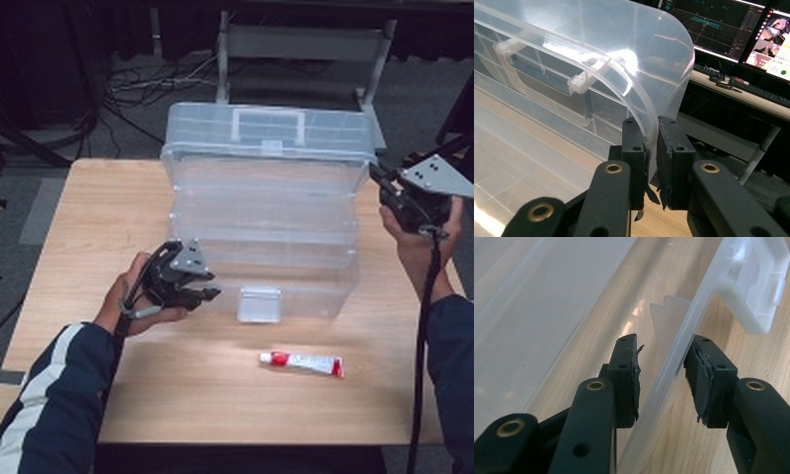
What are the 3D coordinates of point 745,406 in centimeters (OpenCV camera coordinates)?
(3.5, 1.5, 6.3)

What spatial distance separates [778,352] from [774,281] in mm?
62

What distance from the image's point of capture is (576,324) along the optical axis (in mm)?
213

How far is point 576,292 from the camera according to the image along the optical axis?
0.754 feet

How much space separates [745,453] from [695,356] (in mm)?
42

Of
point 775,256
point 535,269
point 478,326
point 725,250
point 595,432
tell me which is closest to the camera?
point 595,432

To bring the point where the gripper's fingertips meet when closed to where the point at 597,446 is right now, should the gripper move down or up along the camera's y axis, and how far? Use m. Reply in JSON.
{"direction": "down", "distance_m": 0.020}

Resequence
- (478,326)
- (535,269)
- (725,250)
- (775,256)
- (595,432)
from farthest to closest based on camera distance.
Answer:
(535,269), (478,326), (775,256), (725,250), (595,432)

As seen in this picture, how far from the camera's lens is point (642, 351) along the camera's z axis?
0.188m

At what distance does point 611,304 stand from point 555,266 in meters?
0.093

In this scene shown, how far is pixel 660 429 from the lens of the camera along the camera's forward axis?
0.160 m

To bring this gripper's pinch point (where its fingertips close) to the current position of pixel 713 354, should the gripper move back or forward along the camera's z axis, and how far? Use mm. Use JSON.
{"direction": "back", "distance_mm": 25}

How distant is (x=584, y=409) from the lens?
2.58 inches

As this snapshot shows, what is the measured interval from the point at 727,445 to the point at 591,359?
12.9 cm

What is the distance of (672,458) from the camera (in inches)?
5.92

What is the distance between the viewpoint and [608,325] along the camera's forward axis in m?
0.206

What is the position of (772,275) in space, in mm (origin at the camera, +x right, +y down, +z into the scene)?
(92, -52, 134)

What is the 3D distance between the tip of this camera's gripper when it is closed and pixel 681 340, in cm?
2.2

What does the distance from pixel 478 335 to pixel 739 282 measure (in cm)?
24.5

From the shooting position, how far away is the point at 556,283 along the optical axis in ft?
0.787

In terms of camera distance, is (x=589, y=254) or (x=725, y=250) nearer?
(x=725, y=250)

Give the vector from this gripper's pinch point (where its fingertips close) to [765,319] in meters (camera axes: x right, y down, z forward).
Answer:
(0.061, -0.023, 0.010)

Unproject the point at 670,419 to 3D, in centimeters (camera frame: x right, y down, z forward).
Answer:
(3.0, 4.8, 16.1)

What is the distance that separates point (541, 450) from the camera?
2.53 inches

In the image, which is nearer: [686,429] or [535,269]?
[686,429]

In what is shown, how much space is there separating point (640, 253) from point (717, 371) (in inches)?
7.98
